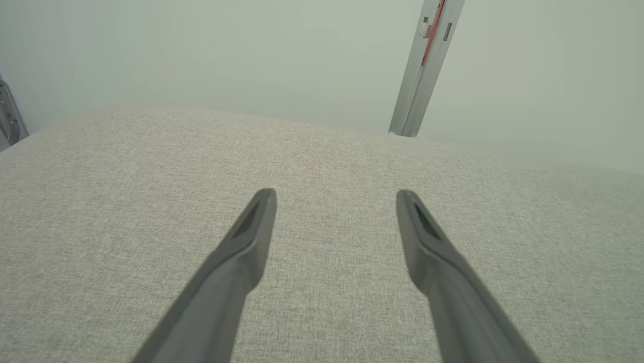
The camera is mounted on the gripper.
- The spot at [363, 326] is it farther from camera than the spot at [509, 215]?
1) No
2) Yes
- 1
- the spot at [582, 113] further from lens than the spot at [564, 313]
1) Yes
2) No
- 1
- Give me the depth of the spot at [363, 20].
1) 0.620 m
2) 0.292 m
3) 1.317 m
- 1
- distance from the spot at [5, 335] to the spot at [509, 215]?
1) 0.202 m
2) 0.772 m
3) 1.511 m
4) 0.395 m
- 4
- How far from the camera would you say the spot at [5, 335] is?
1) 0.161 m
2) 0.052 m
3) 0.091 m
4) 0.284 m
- 1
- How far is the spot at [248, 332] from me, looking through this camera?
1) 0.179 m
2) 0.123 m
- 1
